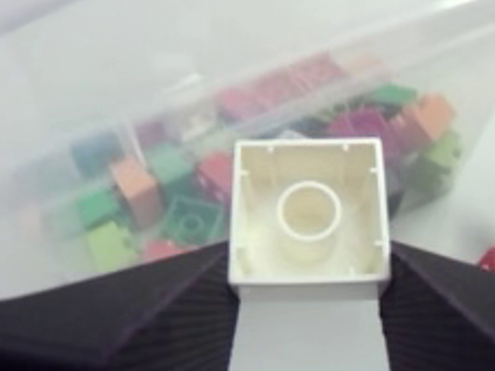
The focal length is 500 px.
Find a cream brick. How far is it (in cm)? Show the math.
Pixel: (310, 208)
Opposite edges: (309, 140), (309, 283)
Apparent span = 283 - 140 = 143 px
Physical span ≈ 2.9 cm
Depth = focal length * physical span / apparent span = 500 * 2.9 / 143 = 10.1 cm
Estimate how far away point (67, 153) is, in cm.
11.8
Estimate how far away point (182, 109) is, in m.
0.131
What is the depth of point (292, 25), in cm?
34.7
